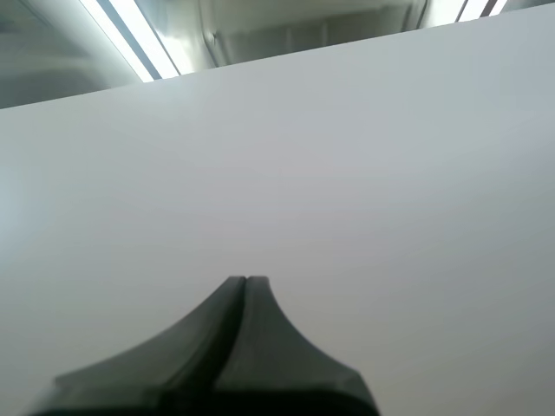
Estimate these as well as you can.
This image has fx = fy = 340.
> Say the depth of the spot at pixel <62, 243>. Tell me briefly.
About 0.49m from the camera.
> Please verify whether the lens is less than 3m from the spot at pixel <411, 27>. (Y/N)
Y
> does the spot at pixel <379, 170> exceed 1m in distance from the camera
(Y/N)
N
> How far is the spot at pixel <440, 276> located from the spot at pixel <140, 58>? Answer in a sentence.
My estimate is 1.95m.
> How far is the spot at pixel <440, 276> from me, looking through this camera? Answer in a sentence.
It's roughly 0.46m from the lens.
> In the actual world, the spot at pixel <433, 22> is how far from the spot at pixel <379, 170>? Tell me briefly.
Around 2.03m, point to point.
> Can you estimate how far the spot at pixel <411, 27> is from the spot at pixel <62, 243>? Tell me briefly.
Looks like 2.25m.
